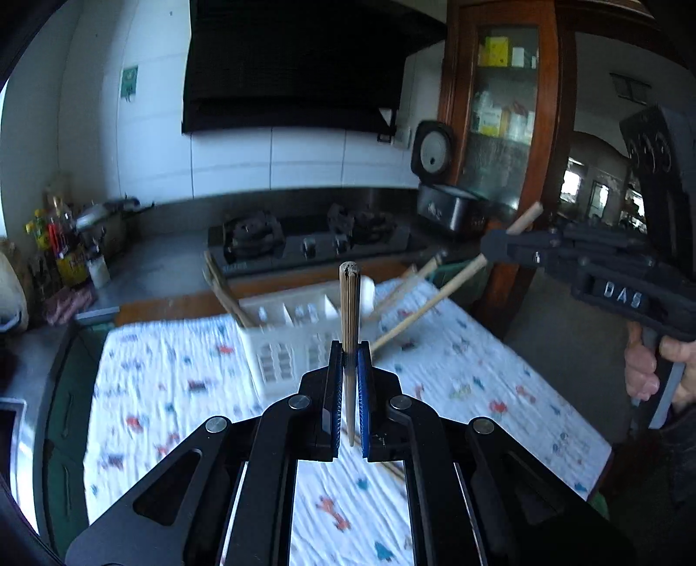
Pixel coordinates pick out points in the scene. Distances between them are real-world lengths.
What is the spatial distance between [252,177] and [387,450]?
1.121 metres

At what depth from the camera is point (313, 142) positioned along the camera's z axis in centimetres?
102.7

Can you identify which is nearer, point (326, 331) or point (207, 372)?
point (326, 331)

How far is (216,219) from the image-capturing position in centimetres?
97.9

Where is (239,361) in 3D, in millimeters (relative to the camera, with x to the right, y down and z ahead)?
(-188, 135, 412)

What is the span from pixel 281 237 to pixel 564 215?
1.344 m

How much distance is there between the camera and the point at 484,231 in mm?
1137

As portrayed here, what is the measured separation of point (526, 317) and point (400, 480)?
84.26 inches

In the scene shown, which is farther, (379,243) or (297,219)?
(297,219)

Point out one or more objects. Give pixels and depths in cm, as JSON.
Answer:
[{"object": "single wooden chopstick", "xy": [349, 304], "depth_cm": 10.6}]

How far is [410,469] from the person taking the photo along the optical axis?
0.193 ft

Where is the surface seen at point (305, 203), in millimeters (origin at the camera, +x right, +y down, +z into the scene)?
(-202, -341, 1132)

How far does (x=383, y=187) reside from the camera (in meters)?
1.273

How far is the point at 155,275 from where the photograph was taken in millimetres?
626

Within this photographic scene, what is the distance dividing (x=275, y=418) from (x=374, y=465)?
29.1 centimetres

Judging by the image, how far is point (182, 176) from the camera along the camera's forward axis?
0.846 m

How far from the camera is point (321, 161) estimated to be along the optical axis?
3.585 ft
